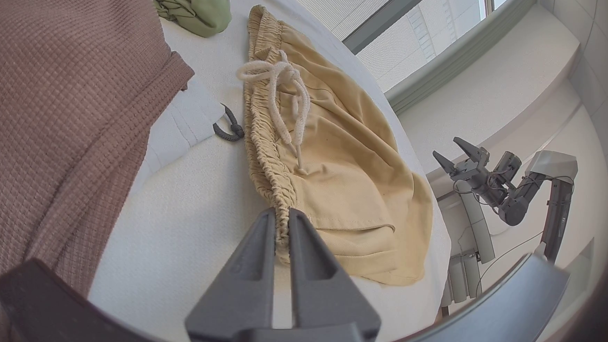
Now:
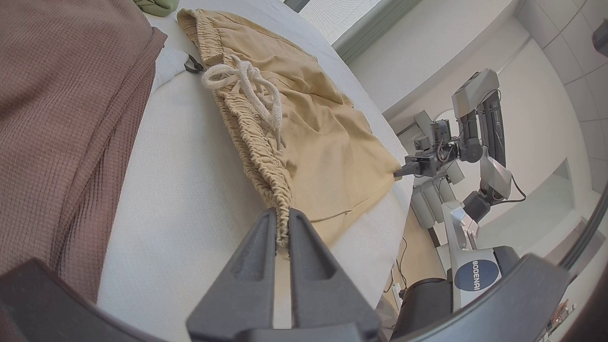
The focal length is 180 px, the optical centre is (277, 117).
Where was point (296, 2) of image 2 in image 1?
[353, 45]
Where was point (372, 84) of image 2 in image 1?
[417, 142]
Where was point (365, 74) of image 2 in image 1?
[413, 129]
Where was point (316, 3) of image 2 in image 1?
[373, 48]
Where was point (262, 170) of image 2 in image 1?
moved
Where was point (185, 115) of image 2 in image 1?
[196, 234]
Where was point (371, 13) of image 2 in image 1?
[427, 66]
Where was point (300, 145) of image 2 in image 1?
[364, 273]
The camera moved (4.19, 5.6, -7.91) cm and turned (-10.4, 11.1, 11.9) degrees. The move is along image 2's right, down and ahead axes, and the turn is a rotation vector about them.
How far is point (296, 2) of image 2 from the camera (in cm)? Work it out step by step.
In image 1: (353, 45)
Lens distortion: too large to triangulate
Depth by eye ~ 135.4 cm
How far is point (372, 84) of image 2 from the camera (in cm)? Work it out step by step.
In image 1: (417, 142)
Lens distortion: too large to triangulate
Depth by eye ~ 198.1 cm
